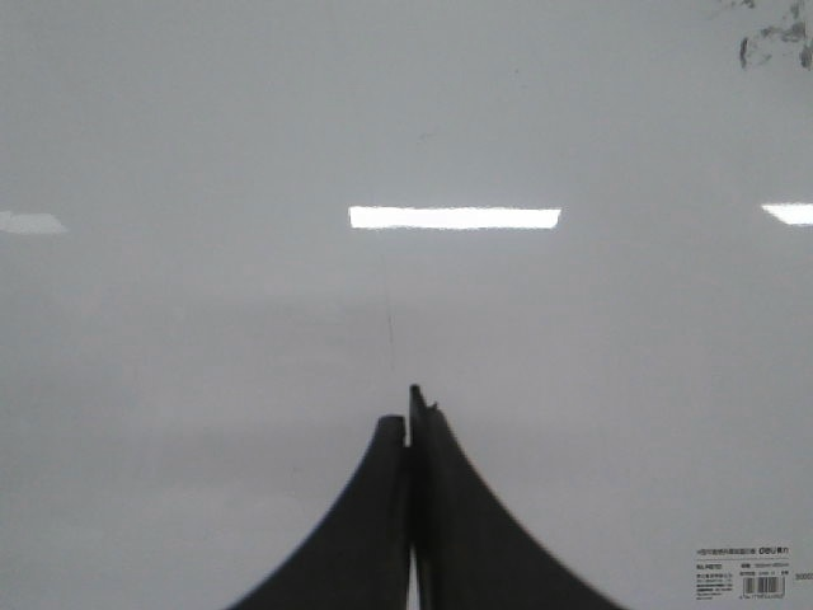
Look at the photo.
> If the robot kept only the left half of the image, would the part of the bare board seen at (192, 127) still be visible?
yes
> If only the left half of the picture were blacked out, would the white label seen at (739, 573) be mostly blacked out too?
no
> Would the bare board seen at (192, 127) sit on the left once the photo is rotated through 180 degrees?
no
